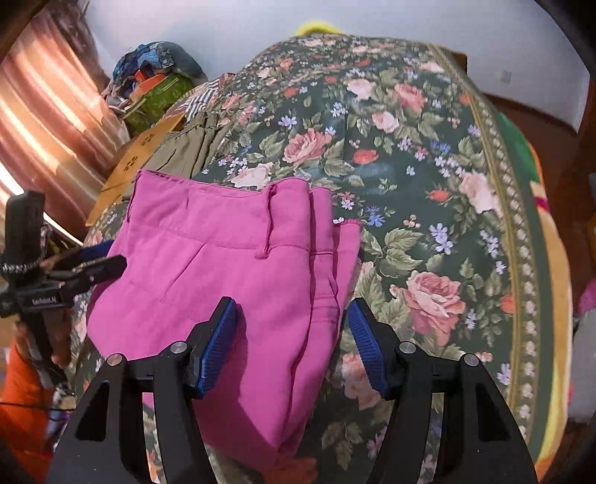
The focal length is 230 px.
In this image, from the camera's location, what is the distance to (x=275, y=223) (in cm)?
14.5

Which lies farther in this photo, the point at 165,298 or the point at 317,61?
the point at 317,61

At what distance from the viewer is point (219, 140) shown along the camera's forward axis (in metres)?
0.350

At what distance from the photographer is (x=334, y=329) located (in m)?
0.119

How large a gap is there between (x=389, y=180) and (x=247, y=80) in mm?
536

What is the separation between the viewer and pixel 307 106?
0.895 feet

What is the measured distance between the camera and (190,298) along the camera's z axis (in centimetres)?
13.0

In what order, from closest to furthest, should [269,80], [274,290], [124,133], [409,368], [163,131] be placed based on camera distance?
[409,368], [274,290], [269,80], [163,131], [124,133]

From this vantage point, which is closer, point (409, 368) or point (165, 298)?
point (409, 368)

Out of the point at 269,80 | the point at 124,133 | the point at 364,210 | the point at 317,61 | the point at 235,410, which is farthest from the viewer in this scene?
the point at 124,133

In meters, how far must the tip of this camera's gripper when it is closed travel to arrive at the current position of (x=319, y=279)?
0.024

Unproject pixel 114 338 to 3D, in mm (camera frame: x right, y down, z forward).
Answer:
(-128, 67, 120)

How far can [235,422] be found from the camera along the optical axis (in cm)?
8.3

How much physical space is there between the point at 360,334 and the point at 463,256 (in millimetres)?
126

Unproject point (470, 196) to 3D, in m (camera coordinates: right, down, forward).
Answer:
(0.179, -0.051, 0.175)

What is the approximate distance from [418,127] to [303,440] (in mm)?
325

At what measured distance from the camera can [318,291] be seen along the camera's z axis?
13.0 cm

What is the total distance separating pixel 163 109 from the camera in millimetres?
1193

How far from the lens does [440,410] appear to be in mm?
93

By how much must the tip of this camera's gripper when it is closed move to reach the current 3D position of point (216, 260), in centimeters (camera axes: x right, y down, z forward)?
(-4.9, -2.8, 1.3)

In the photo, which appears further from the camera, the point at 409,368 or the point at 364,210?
the point at 364,210

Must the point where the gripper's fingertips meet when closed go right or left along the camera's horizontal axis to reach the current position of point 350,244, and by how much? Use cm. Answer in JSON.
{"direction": "right", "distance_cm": 3.9}

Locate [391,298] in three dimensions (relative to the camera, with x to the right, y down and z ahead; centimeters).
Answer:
(6.6, 3.4, 14.0)

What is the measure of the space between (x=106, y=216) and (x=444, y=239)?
54.8 cm

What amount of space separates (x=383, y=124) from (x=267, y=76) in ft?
1.366

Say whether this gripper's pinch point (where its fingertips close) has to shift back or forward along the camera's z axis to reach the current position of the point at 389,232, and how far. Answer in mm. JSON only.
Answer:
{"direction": "forward", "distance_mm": 49}

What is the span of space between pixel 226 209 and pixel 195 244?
1.31 inches
